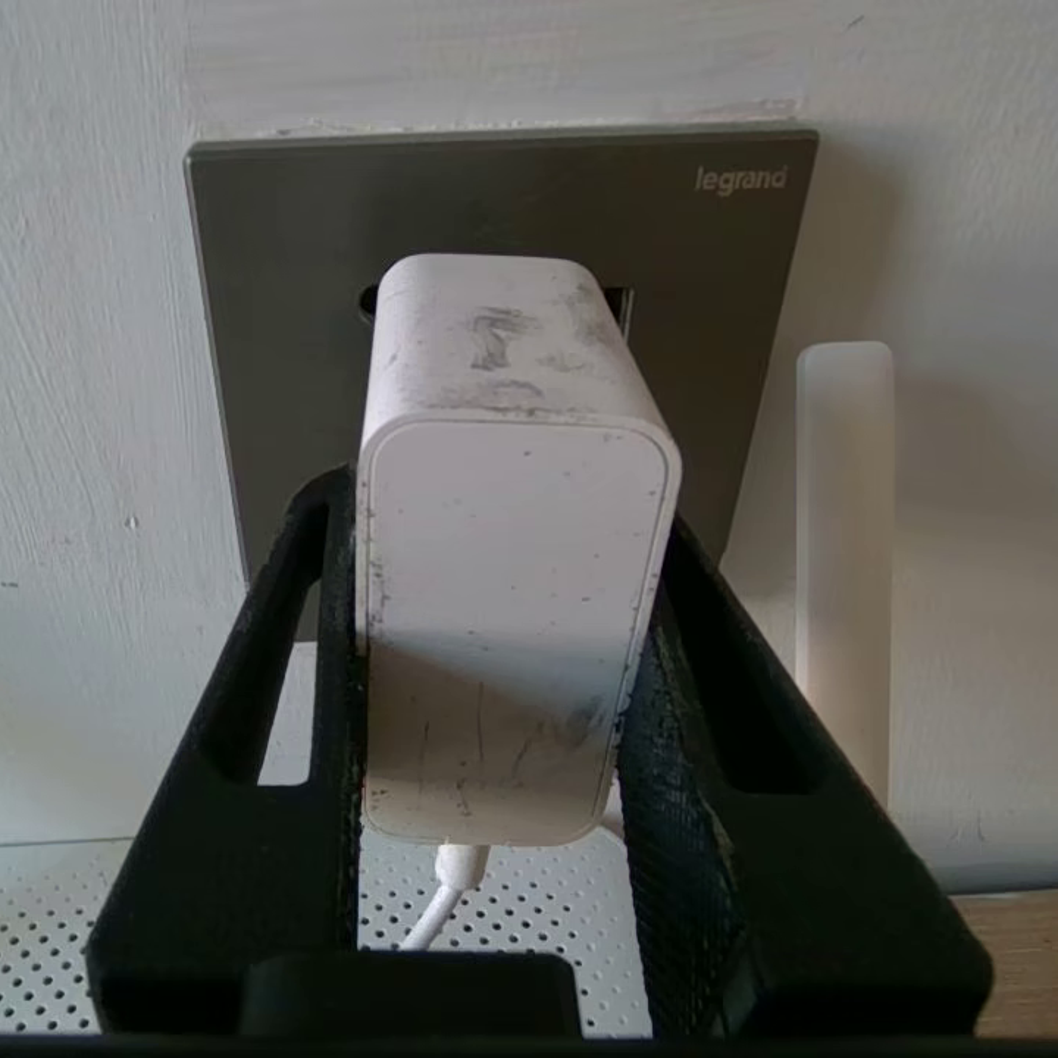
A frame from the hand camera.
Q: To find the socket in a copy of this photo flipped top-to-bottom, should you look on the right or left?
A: Left.
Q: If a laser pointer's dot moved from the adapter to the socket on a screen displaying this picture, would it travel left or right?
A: Left.
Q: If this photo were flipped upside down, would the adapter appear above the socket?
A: Yes.
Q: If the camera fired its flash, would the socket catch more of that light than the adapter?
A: No.
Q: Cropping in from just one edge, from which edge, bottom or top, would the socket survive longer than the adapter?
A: Bottom.
